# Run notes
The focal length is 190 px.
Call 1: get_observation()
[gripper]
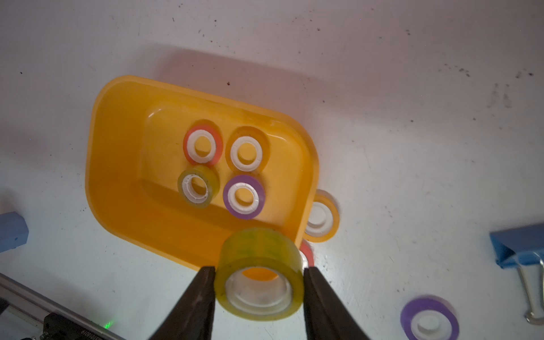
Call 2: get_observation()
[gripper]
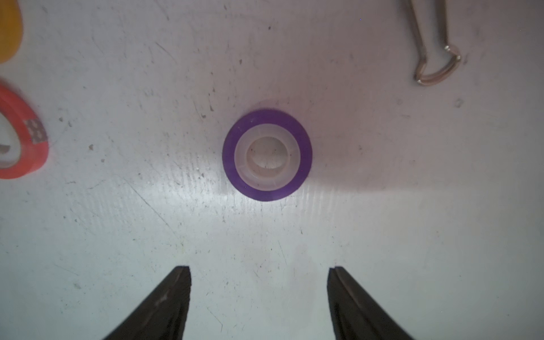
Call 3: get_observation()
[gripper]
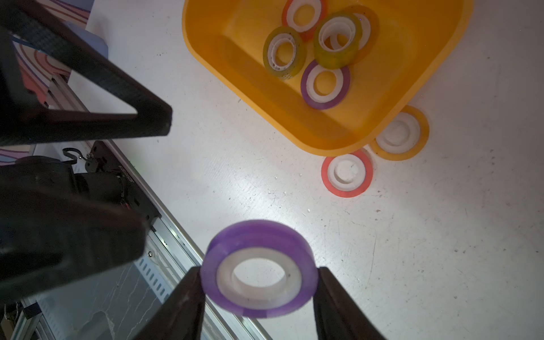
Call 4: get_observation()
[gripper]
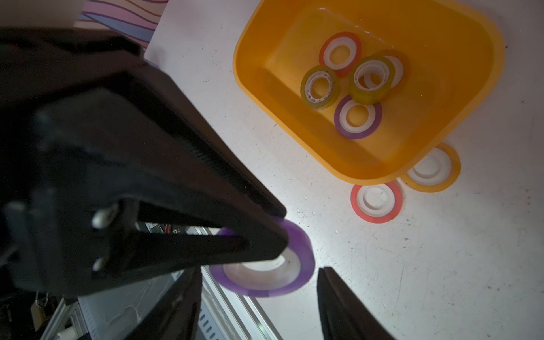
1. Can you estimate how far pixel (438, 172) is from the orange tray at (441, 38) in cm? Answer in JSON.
{"value_cm": 12.5}
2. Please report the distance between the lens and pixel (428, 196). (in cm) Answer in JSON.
{"value_cm": 21.7}
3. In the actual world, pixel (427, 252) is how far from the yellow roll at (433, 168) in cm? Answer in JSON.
{"value_cm": 8.9}
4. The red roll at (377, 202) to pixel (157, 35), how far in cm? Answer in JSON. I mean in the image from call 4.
{"value_cm": 53.7}
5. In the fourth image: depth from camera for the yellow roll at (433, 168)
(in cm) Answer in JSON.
{"value_cm": 21.3}
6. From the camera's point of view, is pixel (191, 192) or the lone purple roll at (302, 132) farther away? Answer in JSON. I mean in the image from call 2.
{"value": "pixel (191, 192)"}
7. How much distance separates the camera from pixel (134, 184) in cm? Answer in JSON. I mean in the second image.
{"value_cm": 13.0}
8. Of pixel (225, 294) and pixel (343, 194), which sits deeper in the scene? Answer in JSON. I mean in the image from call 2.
{"value": "pixel (225, 294)"}
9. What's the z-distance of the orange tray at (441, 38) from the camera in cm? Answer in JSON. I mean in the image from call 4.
{"value_cm": 18.2}
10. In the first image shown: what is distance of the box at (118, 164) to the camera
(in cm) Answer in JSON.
{"value_cm": 26.5}
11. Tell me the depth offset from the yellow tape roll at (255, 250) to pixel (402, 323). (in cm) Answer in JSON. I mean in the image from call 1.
{"value_cm": 13.9}
